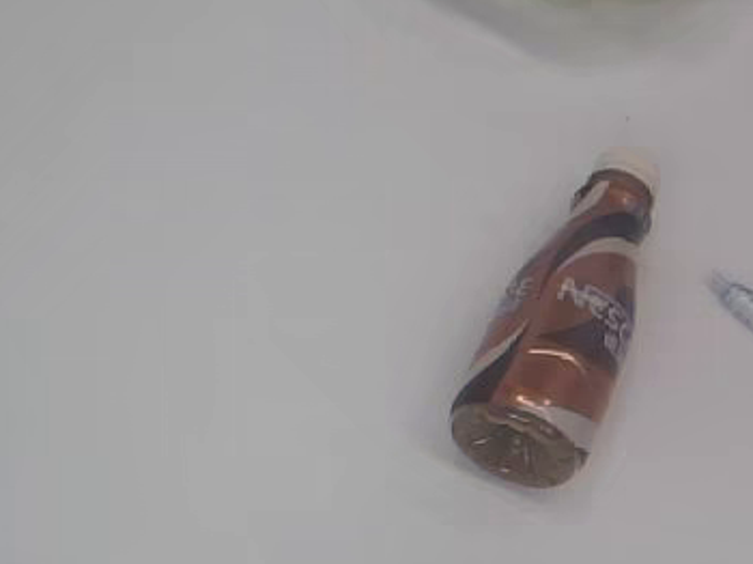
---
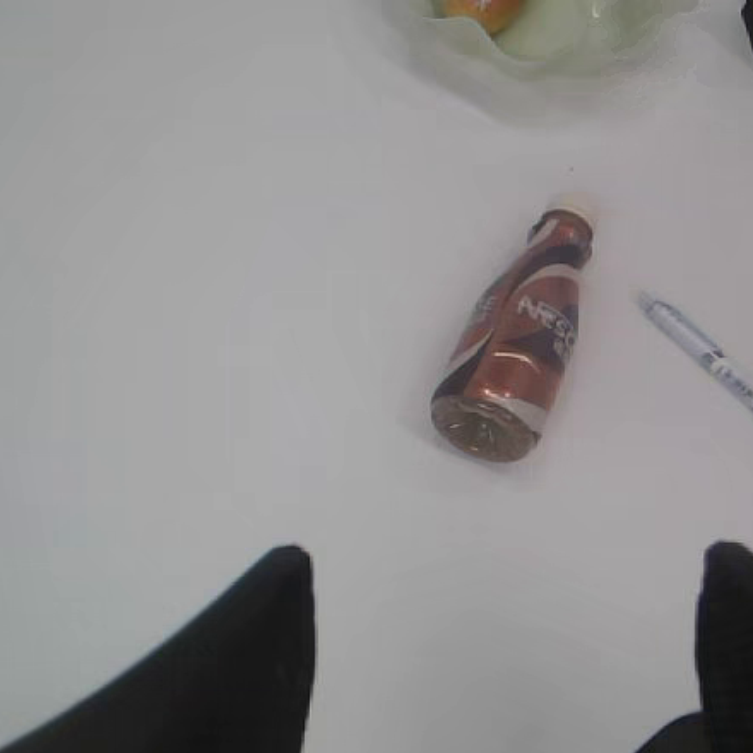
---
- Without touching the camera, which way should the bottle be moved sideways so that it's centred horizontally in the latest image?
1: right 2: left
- 2
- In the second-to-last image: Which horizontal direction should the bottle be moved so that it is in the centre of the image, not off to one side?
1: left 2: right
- 1
